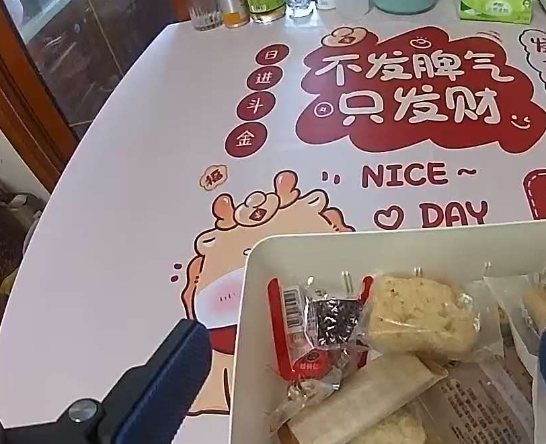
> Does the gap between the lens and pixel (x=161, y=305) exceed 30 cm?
Yes
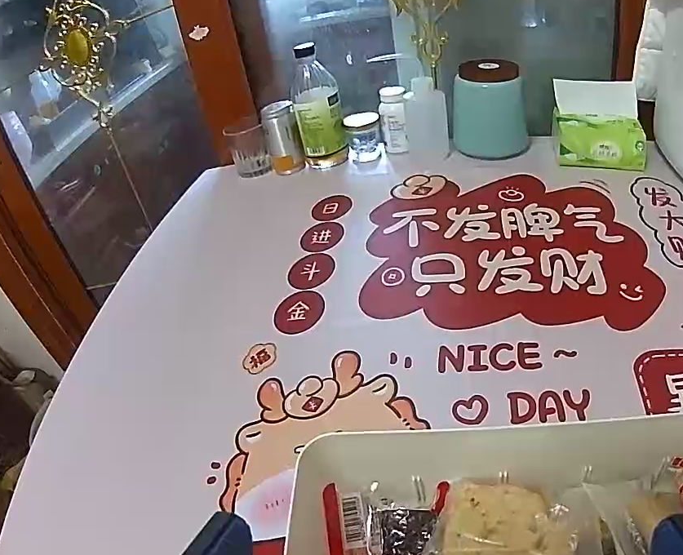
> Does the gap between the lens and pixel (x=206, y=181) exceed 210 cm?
No
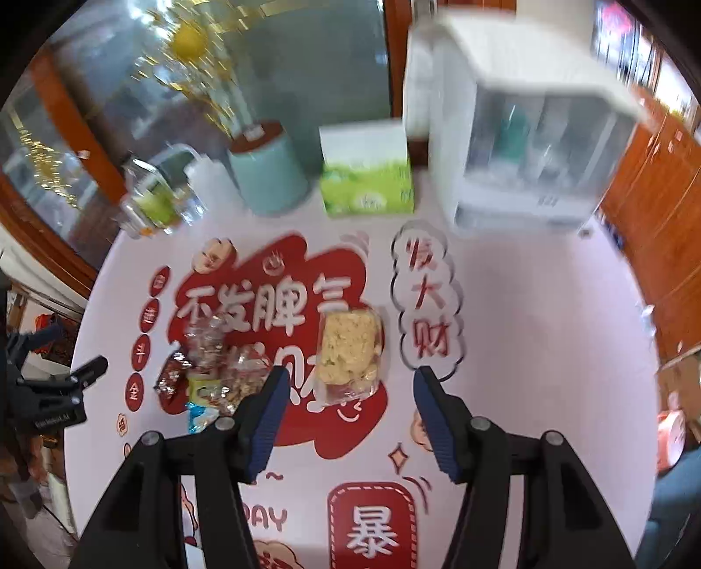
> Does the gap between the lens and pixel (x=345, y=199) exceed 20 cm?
Yes
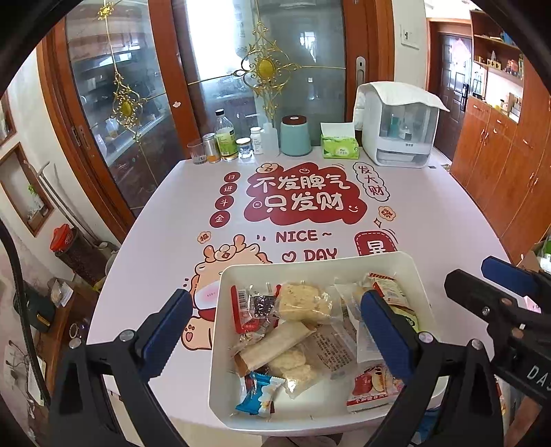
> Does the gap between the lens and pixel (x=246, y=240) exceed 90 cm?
No
